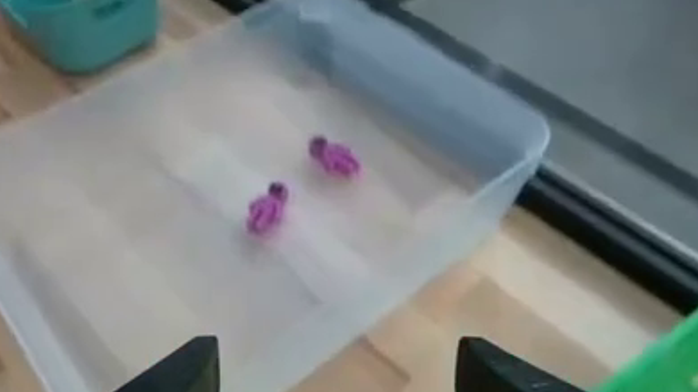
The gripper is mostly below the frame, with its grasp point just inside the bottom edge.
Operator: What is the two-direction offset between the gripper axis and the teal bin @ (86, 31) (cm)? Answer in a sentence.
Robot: Aligning the claw with the teal bin @ (86, 31) in the gripper's frame takes 15.1cm to the left and 7.1cm up.
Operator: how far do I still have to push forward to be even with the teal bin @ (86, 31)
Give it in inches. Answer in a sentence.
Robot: The teal bin @ (86, 31) lies ahead of the gripper tips, along the gripper axis, by 13.0in.
